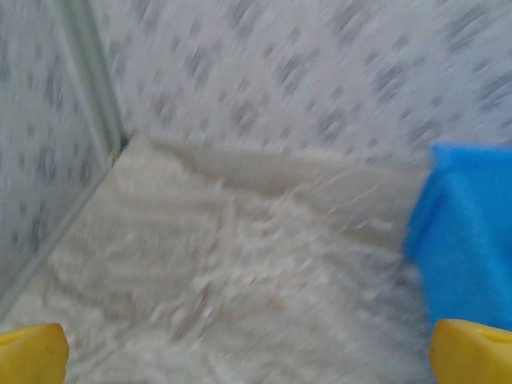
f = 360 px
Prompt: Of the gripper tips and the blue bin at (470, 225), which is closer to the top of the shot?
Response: The blue bin at (470, 225) is nearer the top of the shot than the gripper tips.

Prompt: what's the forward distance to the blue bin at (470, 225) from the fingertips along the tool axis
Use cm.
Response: Along the gripper's pointing direction, the blue bin at (470, 225) lies ahead of the fingertips by 15.4 cm.

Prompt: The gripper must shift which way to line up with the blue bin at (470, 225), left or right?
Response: Relative to the gripper, the blue bin at (470, 225) is on the right.

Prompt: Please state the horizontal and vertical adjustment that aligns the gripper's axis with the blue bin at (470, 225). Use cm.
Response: Aligning the claw with the blue bin at (470, 225) in the gripper's frame takes 15.7 cm to the right and 5.0 cm down.

